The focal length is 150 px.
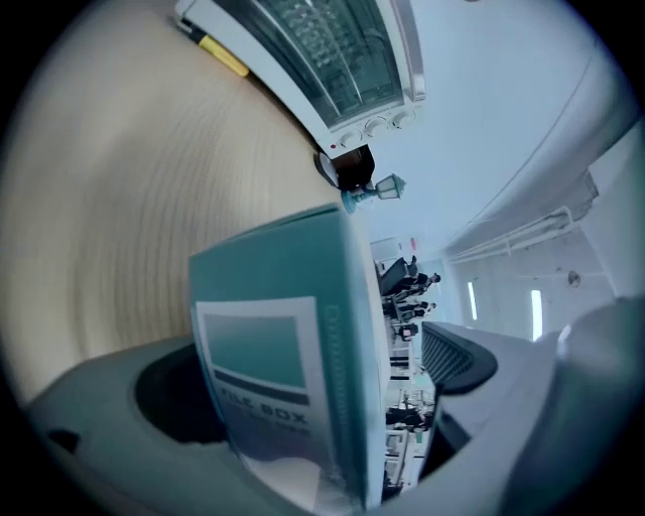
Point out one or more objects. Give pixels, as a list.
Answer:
- box (273, 333)

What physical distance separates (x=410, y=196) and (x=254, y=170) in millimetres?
1285

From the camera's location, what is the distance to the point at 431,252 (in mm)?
4306

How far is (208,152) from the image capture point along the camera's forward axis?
3.93 inches

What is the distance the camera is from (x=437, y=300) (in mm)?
4148

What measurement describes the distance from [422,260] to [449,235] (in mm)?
2037

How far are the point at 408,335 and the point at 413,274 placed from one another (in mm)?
4494

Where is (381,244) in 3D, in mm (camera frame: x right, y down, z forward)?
(881, -183, 2358)

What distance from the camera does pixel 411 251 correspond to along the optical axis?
218.5 centimetres

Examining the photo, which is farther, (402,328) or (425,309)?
(402,328)

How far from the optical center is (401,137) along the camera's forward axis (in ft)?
1.833

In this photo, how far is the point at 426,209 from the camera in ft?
4.488

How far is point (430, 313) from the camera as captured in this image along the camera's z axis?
4215 millimetres

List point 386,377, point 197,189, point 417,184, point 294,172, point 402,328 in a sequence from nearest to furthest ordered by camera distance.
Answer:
point 197,189 < point 294,172 < point 386,377 < point 417,184 < point 402,328

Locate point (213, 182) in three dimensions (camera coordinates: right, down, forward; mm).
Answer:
(-97, -63, 105)

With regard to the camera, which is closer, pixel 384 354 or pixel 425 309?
pixel 384 354

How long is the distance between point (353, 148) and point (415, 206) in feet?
4.138

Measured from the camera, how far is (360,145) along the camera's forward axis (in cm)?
31.1
